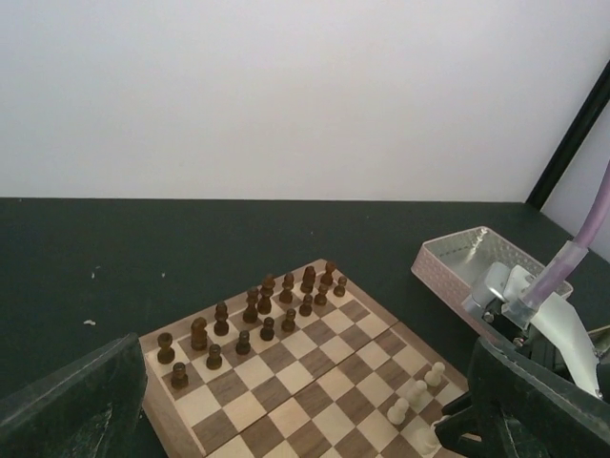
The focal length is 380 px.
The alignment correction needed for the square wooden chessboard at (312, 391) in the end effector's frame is 2mm to the right and 231mm down.
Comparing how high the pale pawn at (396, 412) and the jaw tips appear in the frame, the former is lower.
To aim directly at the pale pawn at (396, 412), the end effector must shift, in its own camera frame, down.
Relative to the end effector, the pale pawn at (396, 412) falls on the right.
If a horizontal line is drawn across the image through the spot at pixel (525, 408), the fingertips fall above it.
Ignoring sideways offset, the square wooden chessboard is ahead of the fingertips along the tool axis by 193mm.
